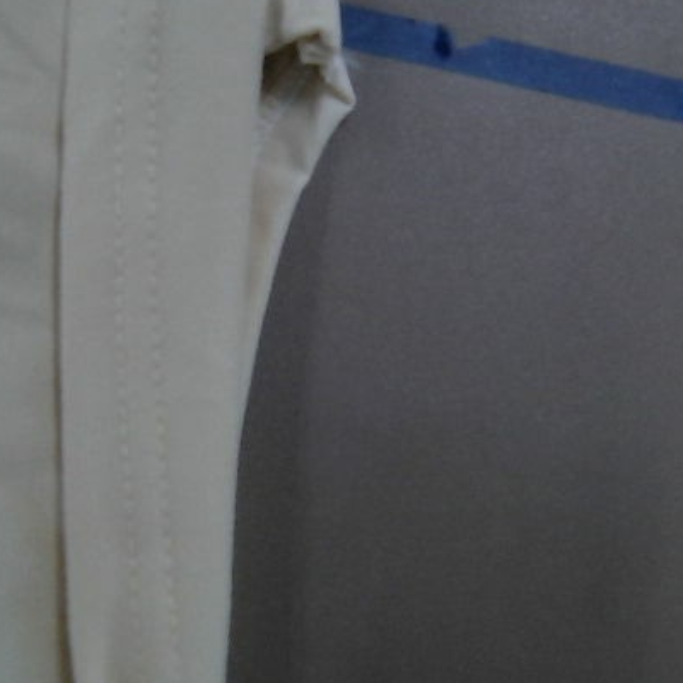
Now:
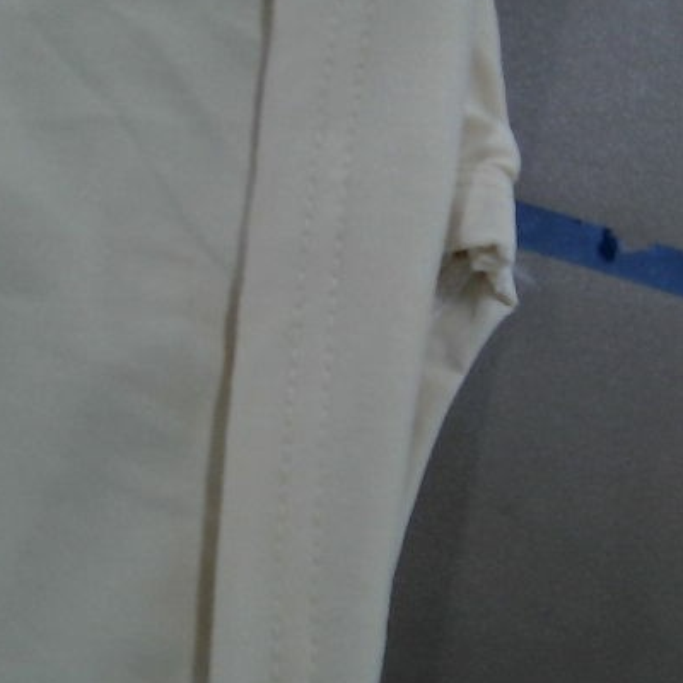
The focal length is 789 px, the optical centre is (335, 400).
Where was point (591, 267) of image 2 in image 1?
[428, 64]
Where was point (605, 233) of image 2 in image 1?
[440, 30]
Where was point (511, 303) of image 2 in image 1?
[348, 100]
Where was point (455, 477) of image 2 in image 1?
[308, 273]
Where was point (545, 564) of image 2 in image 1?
[403, 349]
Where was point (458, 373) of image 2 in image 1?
[302, 172]
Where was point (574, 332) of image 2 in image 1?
[415, 127]
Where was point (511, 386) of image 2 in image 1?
[357, 183]
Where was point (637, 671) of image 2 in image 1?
[500, 443]
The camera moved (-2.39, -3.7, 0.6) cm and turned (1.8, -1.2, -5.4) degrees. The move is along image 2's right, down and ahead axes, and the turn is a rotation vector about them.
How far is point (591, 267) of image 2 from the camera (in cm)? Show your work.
Match in image 1: (428, 64)
Lens distortion: small
Corrected for the turn = (428, 64) rotated by (-1.8, 1.2, 5.4) degrees = (473, 103)
Shift in y = 103 − 267 = -164 px
Pixels from centre = 103 − 400 = -297 px
Depth = (focal length × move down − pixels from centre × move ahead) / shift = (789 × (-3.7) − (-297) × 0.6) / (-164) = (-2919.3 − (-178.2)) / (-164) = -2741.1 / (-164) = 16.7 cm
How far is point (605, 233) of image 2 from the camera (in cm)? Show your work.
Match in image 1: (440, 30)
Lens distortion: small
Corrected for the turn = (440, 30) rotated by (-1.8, 1.2, 5.4) degrees = (488, 71)
Shift in y = 71 − 233 = -162 px
Pixels from centre = 71 − 400 = -329 px
Depth = (focal length × move down − pixels from centre × move ahead) / shift = (789 × (-3.7) − (-329) × 0.6) / (-162) = (-2919.3 − (-197.4)) / (-162) = -2721.9 / (-162) = 16.8 cm
